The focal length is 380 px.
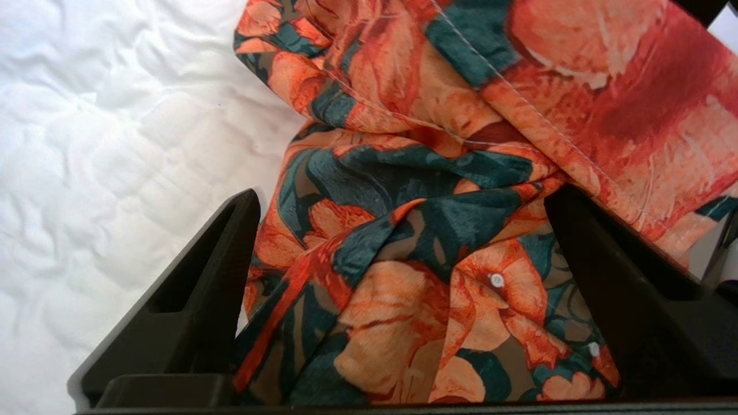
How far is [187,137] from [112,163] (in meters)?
0.072

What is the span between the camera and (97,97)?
0.361 metres

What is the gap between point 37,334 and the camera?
0.305m

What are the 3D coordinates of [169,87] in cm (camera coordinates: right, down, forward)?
(-19.7, -12.6, 36.8)

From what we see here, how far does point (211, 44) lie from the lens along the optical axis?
1.248ft

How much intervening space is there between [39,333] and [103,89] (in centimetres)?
22.8

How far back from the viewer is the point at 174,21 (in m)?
0.385

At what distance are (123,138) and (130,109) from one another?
0.103 ft

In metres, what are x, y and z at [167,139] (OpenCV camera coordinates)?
(-0.191, -0.071, 0.353)

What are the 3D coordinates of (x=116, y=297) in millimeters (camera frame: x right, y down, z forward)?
(-215, 71, 316)

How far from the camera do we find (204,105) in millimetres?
363

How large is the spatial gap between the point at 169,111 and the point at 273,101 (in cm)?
10.0

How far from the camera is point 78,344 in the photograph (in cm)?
30.5

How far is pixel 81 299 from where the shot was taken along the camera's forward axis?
0.314m

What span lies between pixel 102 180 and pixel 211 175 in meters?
0.098

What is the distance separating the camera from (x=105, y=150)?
348mm

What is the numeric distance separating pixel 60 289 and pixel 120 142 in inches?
5.47

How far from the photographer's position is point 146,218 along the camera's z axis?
1.094ft
